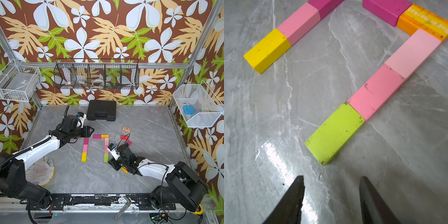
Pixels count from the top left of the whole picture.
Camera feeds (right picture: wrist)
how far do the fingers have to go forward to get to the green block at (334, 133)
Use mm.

43 millimetres

